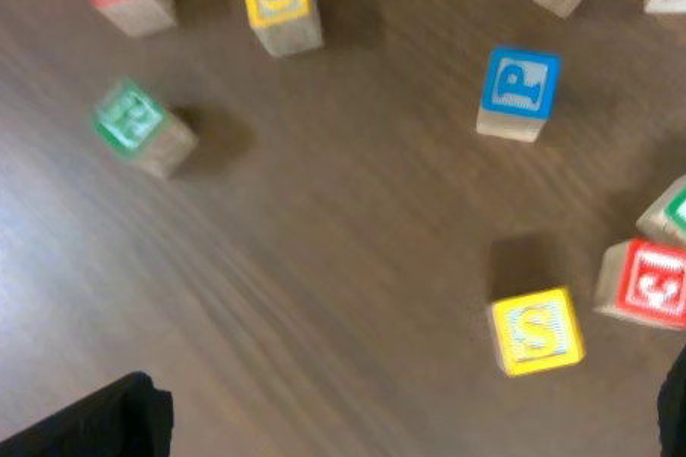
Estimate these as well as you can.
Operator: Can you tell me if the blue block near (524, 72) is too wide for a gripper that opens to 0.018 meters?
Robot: yes
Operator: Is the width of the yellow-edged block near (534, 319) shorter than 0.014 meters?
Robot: no
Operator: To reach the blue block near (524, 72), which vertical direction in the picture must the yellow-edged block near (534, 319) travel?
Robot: up
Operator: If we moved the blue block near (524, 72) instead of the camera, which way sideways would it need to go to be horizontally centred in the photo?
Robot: left
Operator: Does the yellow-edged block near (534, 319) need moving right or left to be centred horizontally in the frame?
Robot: left
